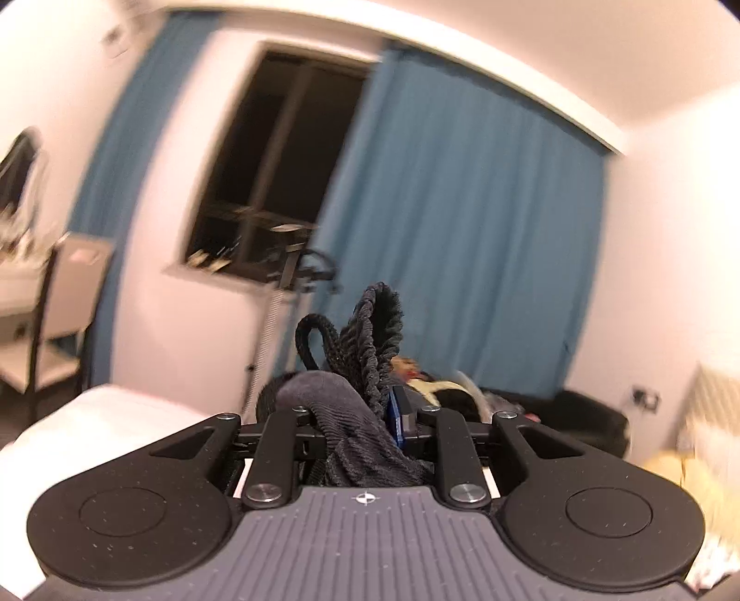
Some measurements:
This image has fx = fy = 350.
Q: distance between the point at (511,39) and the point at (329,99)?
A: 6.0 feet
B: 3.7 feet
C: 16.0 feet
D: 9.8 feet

B

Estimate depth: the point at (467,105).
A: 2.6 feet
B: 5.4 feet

B

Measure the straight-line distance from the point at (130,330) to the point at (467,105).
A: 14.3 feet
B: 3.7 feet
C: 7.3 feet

C

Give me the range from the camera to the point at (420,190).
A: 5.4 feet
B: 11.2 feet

A

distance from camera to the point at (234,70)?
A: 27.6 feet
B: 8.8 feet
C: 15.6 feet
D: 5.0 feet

D

